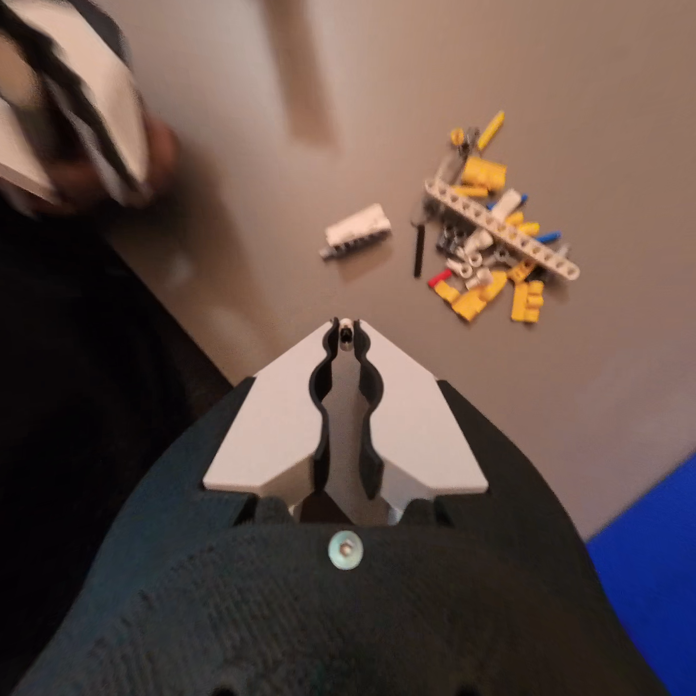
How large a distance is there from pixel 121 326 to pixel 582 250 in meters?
0.350

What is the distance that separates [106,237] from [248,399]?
0.677 ft

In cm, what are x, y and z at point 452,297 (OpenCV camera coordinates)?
(6.6, -3.2, 18.4)

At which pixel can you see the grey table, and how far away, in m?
(414,75), 0.182 m

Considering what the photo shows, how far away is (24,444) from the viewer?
6.81 inches

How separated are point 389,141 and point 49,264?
25.9 centimetres

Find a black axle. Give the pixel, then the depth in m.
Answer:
(418,250), 0.185 m

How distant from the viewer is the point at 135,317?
0.245m

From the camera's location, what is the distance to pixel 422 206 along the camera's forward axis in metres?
0.186

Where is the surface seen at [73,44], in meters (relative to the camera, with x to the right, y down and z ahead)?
(-0.105, -0.117, 0.112)

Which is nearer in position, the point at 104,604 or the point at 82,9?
the point at 104,604

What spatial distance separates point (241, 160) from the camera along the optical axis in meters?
0.194

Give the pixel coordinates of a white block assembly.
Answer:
(357, 230)

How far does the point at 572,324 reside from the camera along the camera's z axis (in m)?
0.186

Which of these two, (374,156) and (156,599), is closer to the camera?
(156,599)

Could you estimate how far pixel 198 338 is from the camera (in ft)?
0.679

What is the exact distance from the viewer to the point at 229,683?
3.7cm

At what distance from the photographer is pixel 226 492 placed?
0.063m

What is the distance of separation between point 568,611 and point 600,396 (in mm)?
195

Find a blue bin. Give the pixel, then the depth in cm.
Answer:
(647,546), 16.7 cm

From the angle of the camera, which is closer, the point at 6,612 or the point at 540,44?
the point at 6,612
